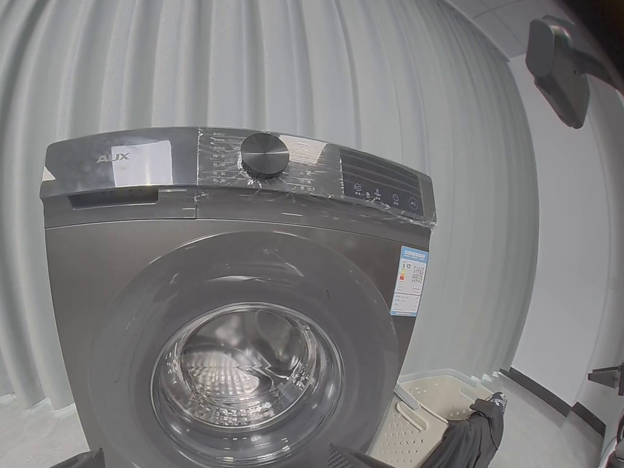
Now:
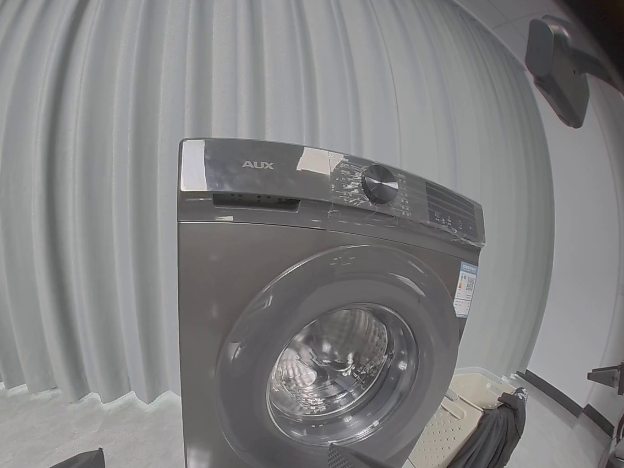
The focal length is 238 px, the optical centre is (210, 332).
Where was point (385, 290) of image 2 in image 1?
[276, 285]
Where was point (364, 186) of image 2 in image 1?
[242, 161]
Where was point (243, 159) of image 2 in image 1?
[98, 155]
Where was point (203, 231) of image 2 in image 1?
[66, 235]
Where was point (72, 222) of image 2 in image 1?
[16, 228]
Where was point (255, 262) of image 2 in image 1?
[119, 263]
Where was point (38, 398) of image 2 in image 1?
out of view
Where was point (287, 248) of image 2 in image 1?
[151, 244]
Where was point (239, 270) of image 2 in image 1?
[103, 273]
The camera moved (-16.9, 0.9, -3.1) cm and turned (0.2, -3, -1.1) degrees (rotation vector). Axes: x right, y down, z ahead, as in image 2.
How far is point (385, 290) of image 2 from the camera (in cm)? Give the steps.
Same point in image 1: (276, 285)
Lens distortion: too large to triangulate
Depth ≈ 31.1 cm
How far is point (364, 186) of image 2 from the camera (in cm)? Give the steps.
Same point in image 1: (242, 161)
Lens distortion: too large to triangulate
Depth ≈ 27.7 cm
